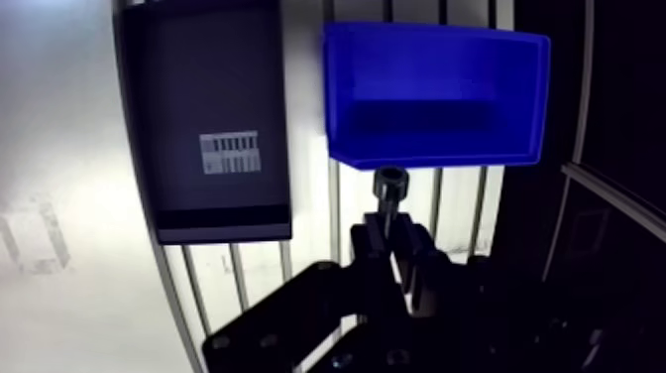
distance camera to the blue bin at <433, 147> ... 29 cm
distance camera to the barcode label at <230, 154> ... 32 cm
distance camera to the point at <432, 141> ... 30 cm
